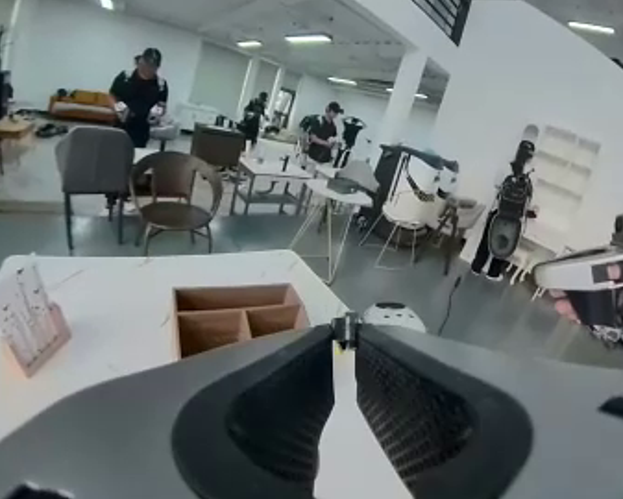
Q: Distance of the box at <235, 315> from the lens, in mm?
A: 407
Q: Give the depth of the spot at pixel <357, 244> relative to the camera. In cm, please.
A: 287.8
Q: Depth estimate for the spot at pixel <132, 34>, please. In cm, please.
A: 394.1
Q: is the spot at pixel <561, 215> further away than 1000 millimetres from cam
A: Yes.
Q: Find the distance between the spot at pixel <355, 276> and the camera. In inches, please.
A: 91.6
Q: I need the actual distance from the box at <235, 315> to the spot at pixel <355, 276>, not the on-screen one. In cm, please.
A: 198.0
